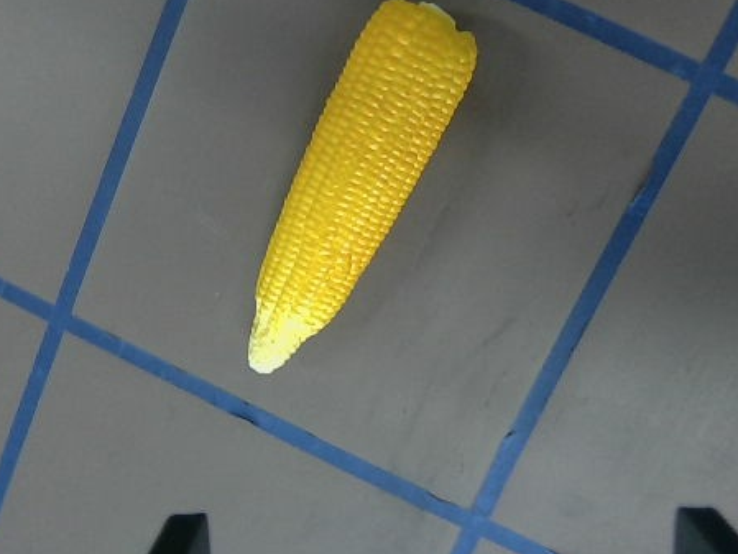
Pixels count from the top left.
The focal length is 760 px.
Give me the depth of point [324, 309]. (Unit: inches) 13.6 inches
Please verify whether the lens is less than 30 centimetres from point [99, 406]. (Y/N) N
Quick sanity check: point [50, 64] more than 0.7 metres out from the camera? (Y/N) N
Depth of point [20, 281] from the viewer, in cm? 40.1 centimetres
